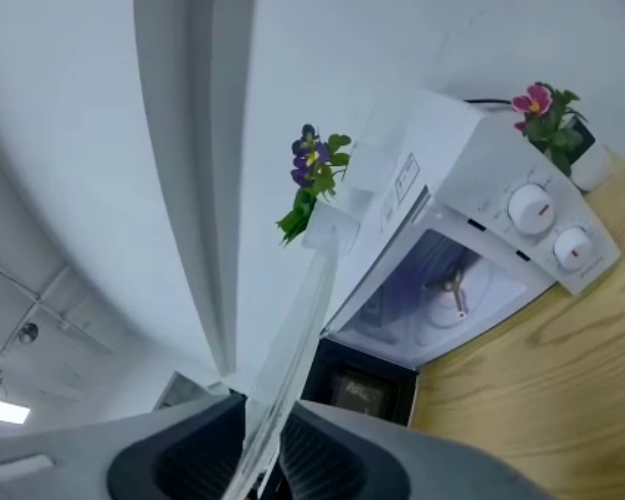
the depth at point (349, 222)? Use cm. Round it. Answer: 46 cm
Tell me which of the microwave at pixel (461, 234) and point (90, 203) sits nearer to the lens. Answer: the microwave at pixel (461, 234)
Say the depth of point (202, 272). Use cm. Round it. Answer: 91 cm
What distance separates point (222, 371) from the camera? Use cm. Round it. Answer: 216 cm
